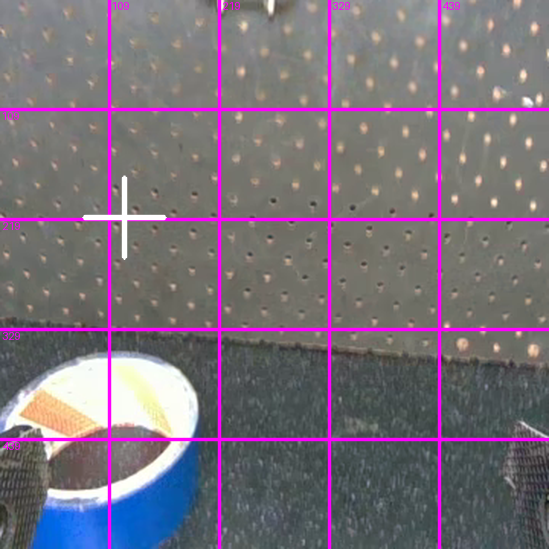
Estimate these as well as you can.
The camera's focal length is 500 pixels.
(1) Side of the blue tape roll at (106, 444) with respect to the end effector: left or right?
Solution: left
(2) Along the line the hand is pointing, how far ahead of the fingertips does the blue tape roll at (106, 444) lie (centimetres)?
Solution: approximately 12.5 cm
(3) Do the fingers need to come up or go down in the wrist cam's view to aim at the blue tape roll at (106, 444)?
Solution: down
